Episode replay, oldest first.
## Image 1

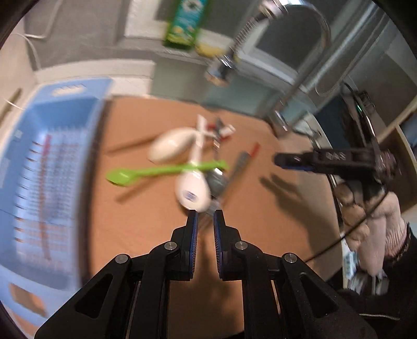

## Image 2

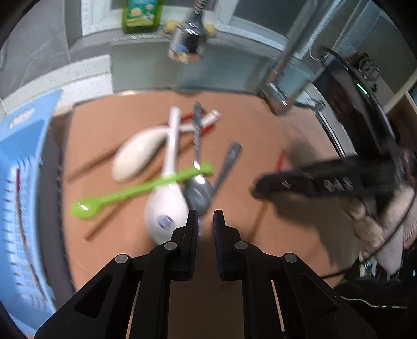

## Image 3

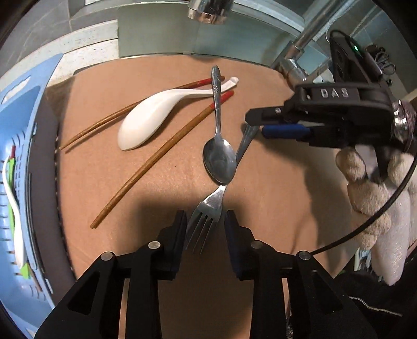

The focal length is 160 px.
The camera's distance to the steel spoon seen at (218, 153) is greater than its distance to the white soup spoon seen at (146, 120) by 0.9 inches.
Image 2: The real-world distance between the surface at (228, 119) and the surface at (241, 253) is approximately 8.3 inches.
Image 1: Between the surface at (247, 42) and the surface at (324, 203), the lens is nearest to the surface at (324, 203).
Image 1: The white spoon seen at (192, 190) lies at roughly 8.3 inches from the camera.
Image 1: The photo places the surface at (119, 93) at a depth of 11.9 inches.
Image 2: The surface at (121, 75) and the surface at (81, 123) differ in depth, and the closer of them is the surface at (81, 123).
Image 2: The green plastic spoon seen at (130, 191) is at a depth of 6.1 inches.
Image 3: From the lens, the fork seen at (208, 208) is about 5.7 inches away.
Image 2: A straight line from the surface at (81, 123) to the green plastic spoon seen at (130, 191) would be 6.0 inches long.
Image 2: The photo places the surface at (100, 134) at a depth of 7.2 inches.
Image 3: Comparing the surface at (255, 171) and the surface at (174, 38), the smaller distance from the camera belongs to the surface at (255, 171).
